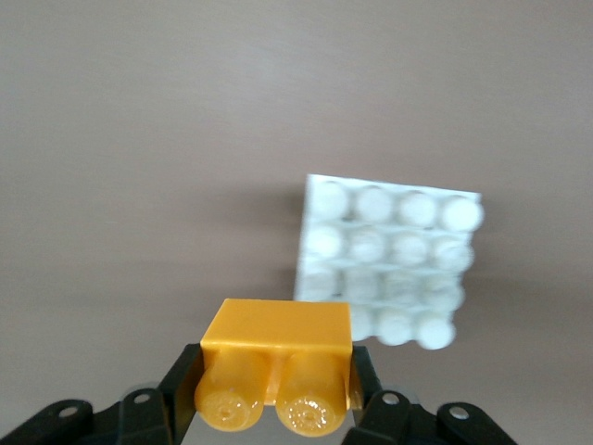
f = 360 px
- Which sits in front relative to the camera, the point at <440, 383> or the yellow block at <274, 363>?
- The yellow block at <274, 363>
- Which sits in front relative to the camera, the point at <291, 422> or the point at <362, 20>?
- The point at <291, 422>
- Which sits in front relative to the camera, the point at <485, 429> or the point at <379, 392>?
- The point at <485, 429>
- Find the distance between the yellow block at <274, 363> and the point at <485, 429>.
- 7.7 centimetres
